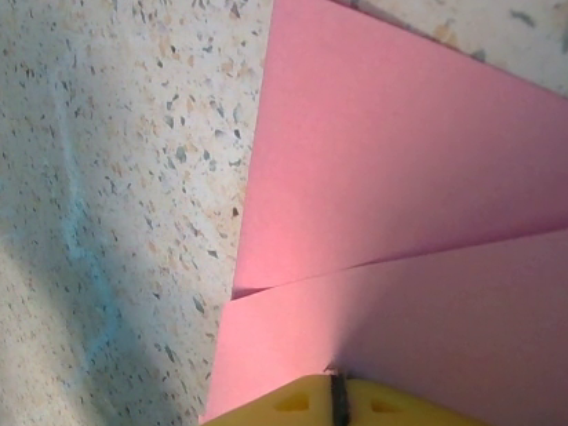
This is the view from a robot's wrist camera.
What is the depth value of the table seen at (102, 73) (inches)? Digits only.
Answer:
5.1
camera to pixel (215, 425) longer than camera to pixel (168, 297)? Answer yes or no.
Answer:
No.
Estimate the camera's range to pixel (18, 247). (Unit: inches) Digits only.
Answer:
8.8
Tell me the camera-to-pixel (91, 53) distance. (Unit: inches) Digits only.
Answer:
5.1
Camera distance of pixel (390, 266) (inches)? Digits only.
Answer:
3.1
